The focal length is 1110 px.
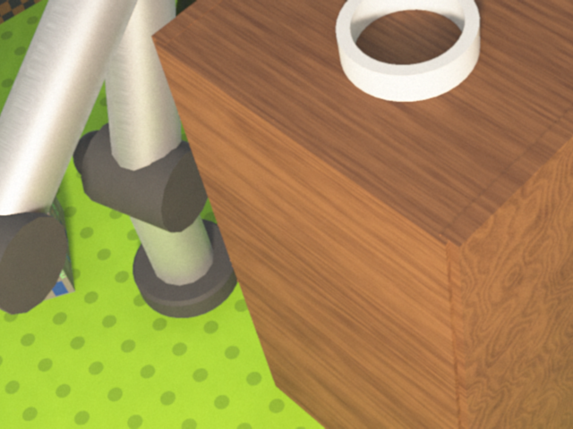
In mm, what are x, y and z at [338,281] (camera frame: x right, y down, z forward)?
(39, 50, 830)

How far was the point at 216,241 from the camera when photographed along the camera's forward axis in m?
1.292

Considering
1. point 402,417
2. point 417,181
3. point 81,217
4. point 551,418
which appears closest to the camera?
point 417,181

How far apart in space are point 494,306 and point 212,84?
0.796 ft

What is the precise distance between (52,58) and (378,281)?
1.230 feet

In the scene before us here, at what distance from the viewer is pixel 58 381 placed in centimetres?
125.6

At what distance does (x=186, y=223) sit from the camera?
3.801ft

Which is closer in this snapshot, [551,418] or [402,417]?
[402,417]

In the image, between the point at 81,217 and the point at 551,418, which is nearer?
the point at 551,418

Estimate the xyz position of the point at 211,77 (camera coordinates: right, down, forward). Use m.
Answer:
(-0.051, -0.094, 0.759)

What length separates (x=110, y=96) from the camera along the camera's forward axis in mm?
1077

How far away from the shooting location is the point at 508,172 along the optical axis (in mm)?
673

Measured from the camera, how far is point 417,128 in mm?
705

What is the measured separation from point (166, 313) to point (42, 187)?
0.329 m

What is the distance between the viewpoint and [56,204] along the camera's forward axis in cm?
136.7

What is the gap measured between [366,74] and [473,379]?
0.237 m

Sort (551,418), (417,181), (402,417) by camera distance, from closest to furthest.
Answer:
(417,181) → (402,417) → (551,418)

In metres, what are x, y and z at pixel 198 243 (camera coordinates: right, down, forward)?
(-0.097, 0.032, 1.229)

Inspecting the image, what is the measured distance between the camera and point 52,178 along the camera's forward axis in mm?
987

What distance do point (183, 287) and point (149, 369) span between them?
0.327 ft

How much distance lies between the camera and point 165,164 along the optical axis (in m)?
1.103

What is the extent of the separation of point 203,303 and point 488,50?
1.994 feet
